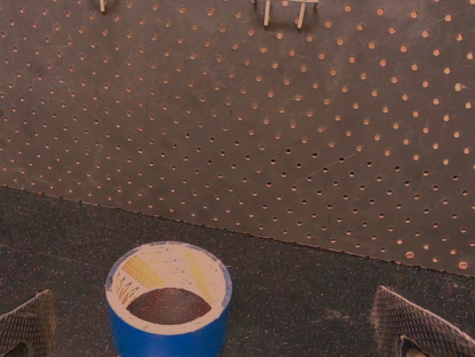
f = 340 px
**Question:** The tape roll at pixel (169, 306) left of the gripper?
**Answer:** Yes.

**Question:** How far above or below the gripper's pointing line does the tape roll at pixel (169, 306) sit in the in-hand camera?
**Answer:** 149 millimeters down.

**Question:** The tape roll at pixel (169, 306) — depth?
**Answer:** About 286 millimeters.

